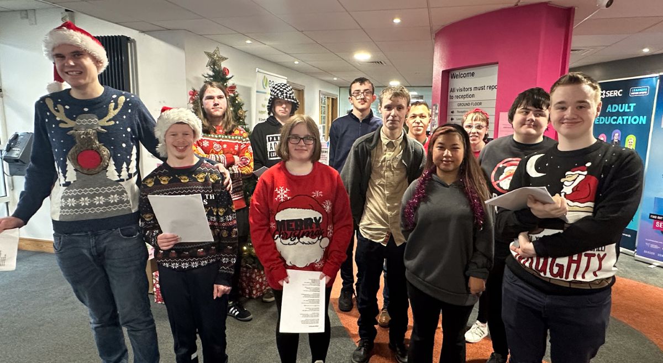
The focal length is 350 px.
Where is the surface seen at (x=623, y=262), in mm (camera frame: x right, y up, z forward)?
(3637, -1012, 4309)

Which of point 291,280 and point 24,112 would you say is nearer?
point 291,280

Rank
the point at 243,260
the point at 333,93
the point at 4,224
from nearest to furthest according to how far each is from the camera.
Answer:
the point at 4,224 < the point at 243,260 < the point at 333,93

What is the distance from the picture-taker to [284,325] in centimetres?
156

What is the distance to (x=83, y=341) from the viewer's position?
2.40 metres

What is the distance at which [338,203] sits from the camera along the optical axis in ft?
5.62

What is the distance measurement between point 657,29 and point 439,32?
265cm

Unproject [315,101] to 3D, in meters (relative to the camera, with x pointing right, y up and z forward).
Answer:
(-0.43, 2.20, 9.50)

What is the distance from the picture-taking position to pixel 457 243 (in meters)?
1.54

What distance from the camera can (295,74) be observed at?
8.09 meters

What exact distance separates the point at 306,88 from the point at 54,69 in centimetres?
742

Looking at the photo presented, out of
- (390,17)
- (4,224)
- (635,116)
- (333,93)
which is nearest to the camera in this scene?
(4,224)

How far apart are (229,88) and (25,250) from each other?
347 cm

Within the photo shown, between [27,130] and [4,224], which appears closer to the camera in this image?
[4,224]

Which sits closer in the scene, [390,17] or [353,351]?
[353,351]

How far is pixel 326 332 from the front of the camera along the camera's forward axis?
175 centimetres

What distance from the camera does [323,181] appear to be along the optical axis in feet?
5.52

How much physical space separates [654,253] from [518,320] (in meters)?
4.35

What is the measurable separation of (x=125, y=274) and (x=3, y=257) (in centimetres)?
54

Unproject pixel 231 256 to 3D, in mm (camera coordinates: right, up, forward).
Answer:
(-483, -364, 1675)

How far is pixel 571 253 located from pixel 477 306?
6.68ft

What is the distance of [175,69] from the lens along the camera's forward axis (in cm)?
450

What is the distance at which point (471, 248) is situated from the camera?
1563 mm
